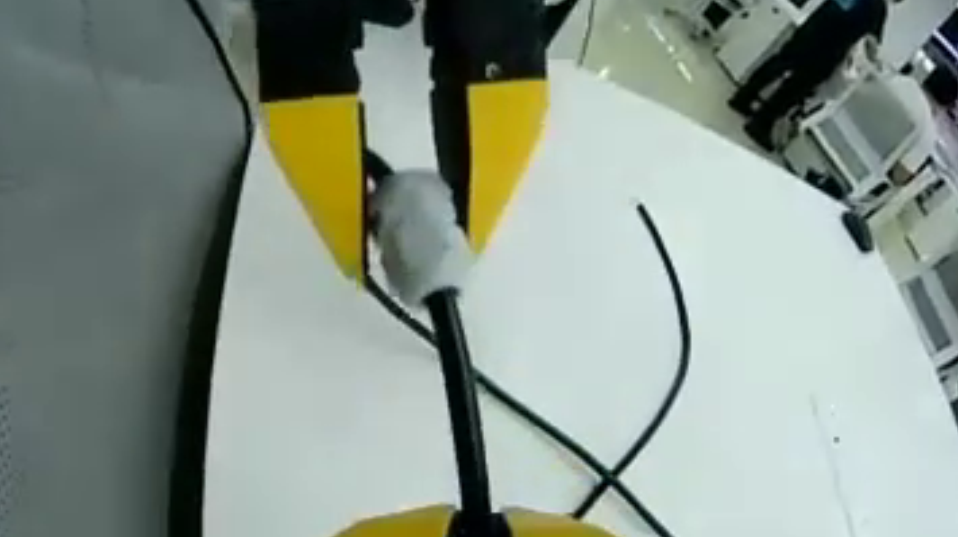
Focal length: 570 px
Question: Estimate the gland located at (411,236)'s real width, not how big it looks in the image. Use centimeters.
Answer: 1.8

